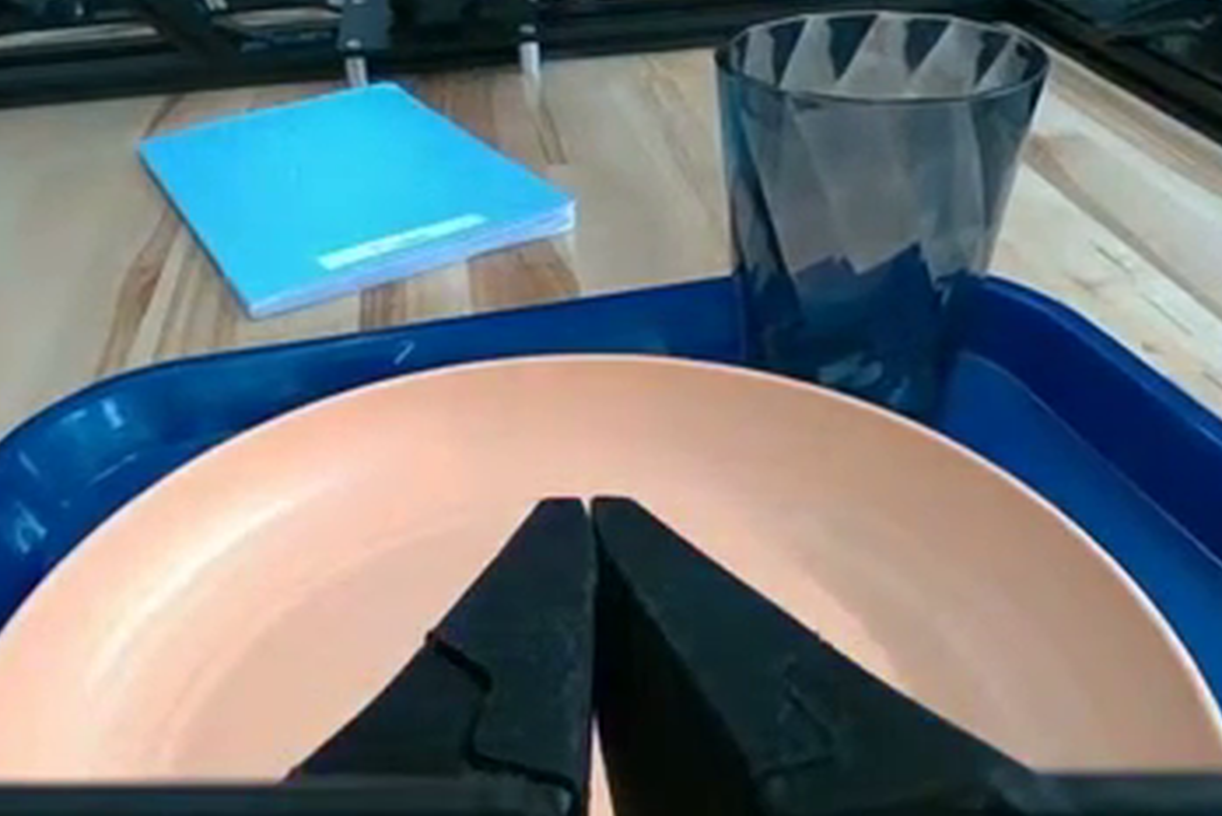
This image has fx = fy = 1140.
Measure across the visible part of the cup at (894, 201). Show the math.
Actual size ≈ 8.0 cm
Opposite edges: (725, 150), (996, 233)
Apparent size = √((996 - 725)² + (233 - 150)²) = 283 px
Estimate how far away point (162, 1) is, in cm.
71.1
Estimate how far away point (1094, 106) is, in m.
0.60
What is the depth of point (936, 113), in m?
0.29
